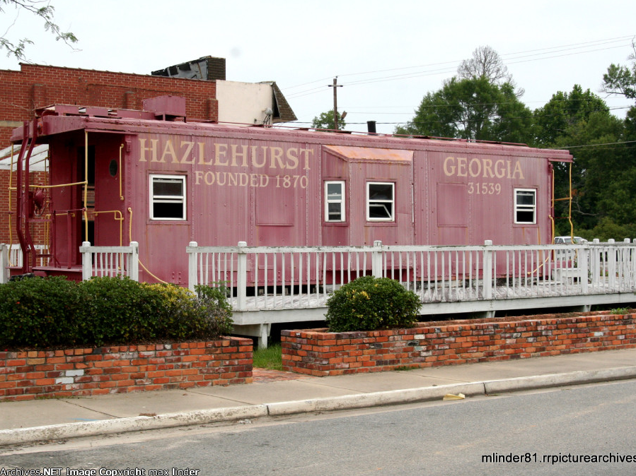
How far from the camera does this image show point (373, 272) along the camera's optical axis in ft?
44.9

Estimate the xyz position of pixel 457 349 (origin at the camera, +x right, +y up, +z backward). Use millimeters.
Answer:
(2033, -1626, -12246)

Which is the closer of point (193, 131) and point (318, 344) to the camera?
point (318, 344)

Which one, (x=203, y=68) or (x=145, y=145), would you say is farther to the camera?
(x=203, y=68)

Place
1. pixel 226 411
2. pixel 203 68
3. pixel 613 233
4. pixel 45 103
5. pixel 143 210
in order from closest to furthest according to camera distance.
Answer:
pixel 226 411 < pixel 143 210 < pixel 45 103 < pixel 203 68 < pixel 613 233

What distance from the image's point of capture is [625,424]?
331 inches

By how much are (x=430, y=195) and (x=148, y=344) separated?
9186 millimetres

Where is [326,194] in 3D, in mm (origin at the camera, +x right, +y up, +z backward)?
(167, 856, -16502)

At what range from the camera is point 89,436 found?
25.7 ft

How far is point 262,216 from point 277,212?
1.13 feet

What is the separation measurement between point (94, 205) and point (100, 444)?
8.68m

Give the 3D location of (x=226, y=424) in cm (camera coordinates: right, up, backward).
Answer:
(-93, -191, -857)

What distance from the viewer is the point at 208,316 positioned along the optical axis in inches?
414

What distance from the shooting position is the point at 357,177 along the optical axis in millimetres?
16457

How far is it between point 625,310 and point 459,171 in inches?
189

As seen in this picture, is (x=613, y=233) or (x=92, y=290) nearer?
(x=92, y=290)

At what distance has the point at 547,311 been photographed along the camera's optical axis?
1787 cm

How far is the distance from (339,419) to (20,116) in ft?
74.0

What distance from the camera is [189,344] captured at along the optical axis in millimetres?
10080

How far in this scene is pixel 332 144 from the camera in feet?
54.8

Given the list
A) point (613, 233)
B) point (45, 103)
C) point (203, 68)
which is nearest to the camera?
point (45, 103)

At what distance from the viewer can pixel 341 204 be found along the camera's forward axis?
16.5 meters

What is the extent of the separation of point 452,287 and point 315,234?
2820 mm
